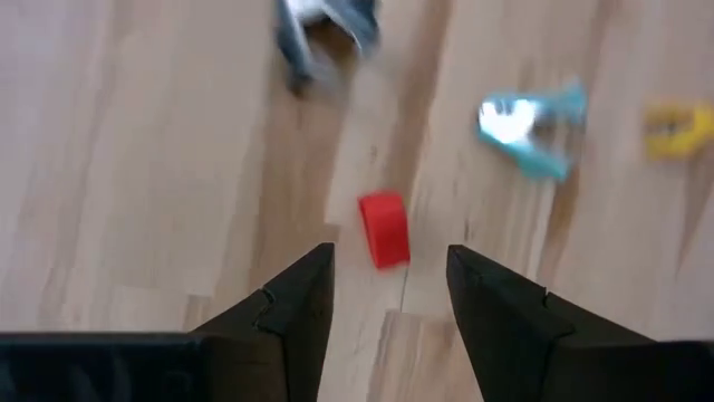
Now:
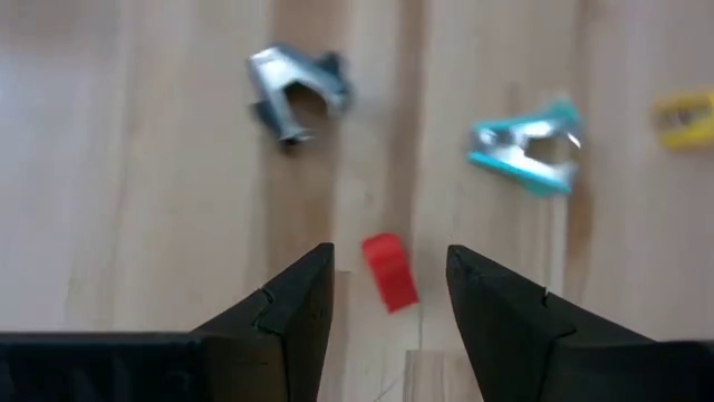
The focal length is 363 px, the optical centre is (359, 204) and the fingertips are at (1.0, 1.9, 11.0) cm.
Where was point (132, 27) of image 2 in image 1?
out of view
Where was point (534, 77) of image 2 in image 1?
[549, 54]
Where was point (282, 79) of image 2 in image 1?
[309, 9]
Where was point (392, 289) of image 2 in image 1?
[386, 246]
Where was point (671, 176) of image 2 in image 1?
[646, 181]
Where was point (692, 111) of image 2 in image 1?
[677, 122]
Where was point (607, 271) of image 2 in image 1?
[578, 259]
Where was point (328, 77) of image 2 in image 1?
[358, 15]
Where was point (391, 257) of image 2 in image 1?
[387, 217]
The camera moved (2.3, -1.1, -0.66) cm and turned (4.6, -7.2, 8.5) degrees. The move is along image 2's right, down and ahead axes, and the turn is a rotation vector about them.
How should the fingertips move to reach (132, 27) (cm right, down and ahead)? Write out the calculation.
In image 1: out of view, so can't triangulate
Depth by eye: about 18.9 cm
Right of the camera: about -12.0 cm
Down from the camera: about -9.3 cm
From the fingertips = (right, down, depth) - fingertips = (-12.0, -9.3, 18.9) - (1.0, 1.9, 11.0) = (-13.0, -11.2, 7.9) cm
Between the fingers? no
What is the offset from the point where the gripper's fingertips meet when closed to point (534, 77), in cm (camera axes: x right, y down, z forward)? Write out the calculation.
In image 1: (549, 54)
Lens distortion: small
Corrected for the turn = (549, 54) rotated by (-4.6, 7.2, -8.5) degrees = (580, 47)
Shift in x = 580 - 534 = 46 px
Pixels from centre = 580 - 359 = 221 px
Depth = (focal length * move right - pixels from centre * move ahead) / shift = (363 * 2.3 - 221 * (-0.66)) / 46 = (834.9 - (-145.86)) / 46 = 980.76 / 46 = 21.3 cm
Right of the camera = (x - centre x) * depth / focal length = (534 - 359) * 21.3 / 363 = 10.3 cm
Down from the camera = (y - centre y) * depth / focal length = (77 - 204) * 21.3 / 363 = -7.5 cm
From the fingertips = (right, down, depth) - fingertips = (10.3, -7.5, 21.3) - (1.0, 1.9, 11.0) = (9.3, -9.4, 10.3) cm
Between the fingers? no
